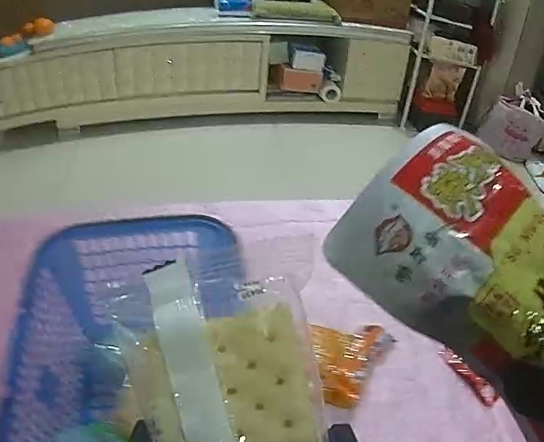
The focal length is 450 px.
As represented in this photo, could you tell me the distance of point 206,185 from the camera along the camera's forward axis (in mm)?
1408

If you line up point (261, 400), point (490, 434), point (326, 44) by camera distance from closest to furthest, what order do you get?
point (261, 400)
point (490, 434)
point (326, 44)

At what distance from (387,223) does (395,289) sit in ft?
0.07

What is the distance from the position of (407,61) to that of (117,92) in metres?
1.15

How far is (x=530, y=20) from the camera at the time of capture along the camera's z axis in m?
1.56

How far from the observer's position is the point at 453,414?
375mm

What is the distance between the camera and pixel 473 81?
174.7 cm

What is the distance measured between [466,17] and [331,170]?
909 millimetres

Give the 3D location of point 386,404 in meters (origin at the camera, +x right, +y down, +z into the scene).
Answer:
(0.110, 0.167, 0.380)

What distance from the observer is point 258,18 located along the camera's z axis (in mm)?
1543

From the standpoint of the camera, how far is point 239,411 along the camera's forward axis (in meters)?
0.09

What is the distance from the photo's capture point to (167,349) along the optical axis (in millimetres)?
97

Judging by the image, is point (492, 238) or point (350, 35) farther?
point (350, 35)

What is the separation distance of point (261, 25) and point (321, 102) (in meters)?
0.41

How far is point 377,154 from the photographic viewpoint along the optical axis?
166.4 cm

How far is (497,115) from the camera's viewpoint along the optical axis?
5.762 feet

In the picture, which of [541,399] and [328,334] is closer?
[541,399]

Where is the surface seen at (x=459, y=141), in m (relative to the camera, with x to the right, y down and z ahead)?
(0.062, -0.029, 0.138)

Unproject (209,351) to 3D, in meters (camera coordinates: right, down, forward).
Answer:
(-0.014, 0.030, 0.097)

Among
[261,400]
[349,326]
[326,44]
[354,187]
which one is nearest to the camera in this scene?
[261,400]

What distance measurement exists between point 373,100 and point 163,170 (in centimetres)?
93.4

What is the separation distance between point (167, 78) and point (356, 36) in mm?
731

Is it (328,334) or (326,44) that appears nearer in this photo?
(328,334)
